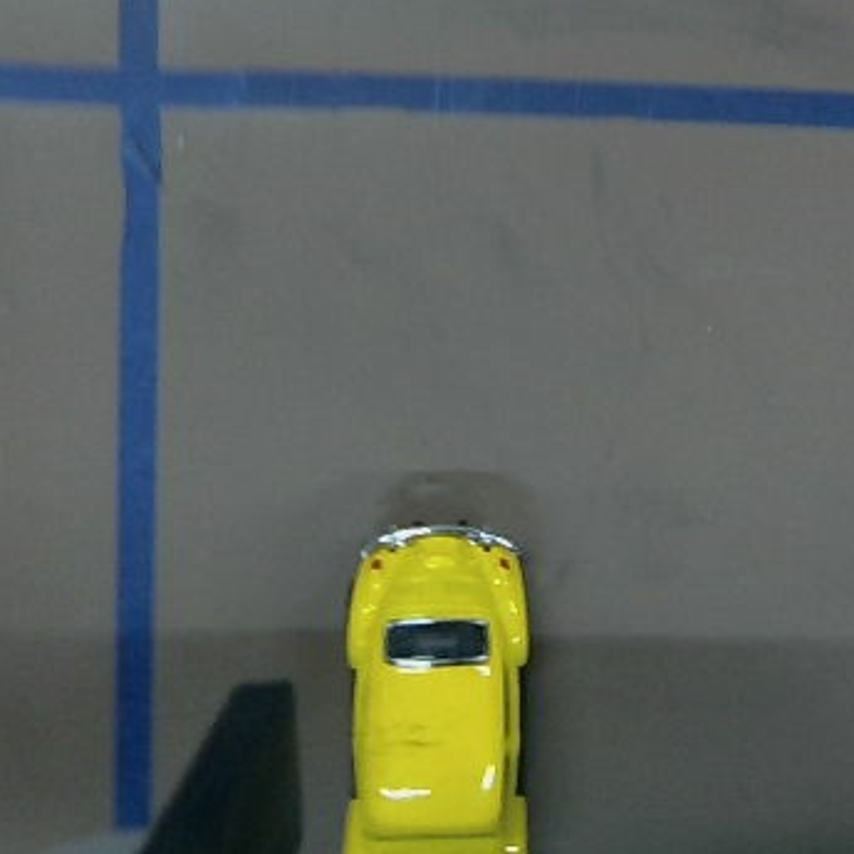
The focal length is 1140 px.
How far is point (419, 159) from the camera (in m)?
0.302
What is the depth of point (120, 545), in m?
0.306
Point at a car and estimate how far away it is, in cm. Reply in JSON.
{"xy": [436, 615], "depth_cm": 27.7}
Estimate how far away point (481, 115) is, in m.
0.302
